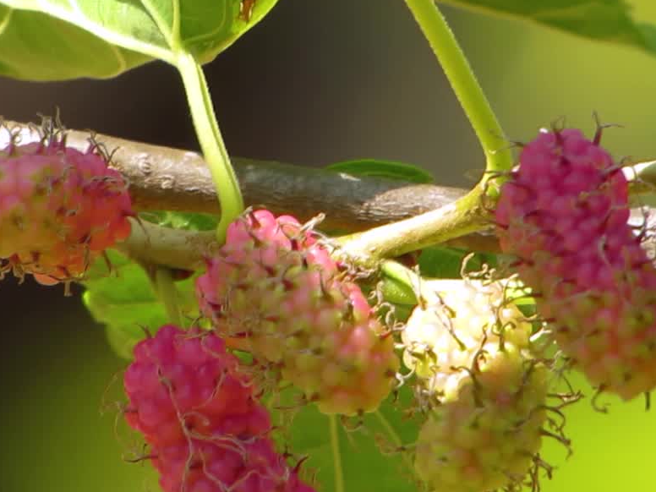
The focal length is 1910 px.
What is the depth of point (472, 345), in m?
0.166
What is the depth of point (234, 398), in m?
0.171
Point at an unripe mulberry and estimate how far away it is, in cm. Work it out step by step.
Location: (587, 263)
Edges: (535, 139), (641, 393)
Size in the image = sqrt((641 - 535)^2 + (393 - 139)^2) = 275 px
Real size ≈ 2.3 cm
Distance from the camera = focal length * real size / size in the image = 1910 * 2.3 / 275 = 16.0 cm
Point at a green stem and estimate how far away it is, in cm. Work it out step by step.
Location: (211, 140)
Edges: (183, 51), (224, 238)
Size in the image = sqrt((224 - 183)^2 + (238 - 51)^2) = 191 px
Real size ≈ 1.9 cm
Distance from the camera = focal length * real size / size in the image = 1910 * 1.9 / 191 = 19.0 cm
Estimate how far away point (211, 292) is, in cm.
17.0
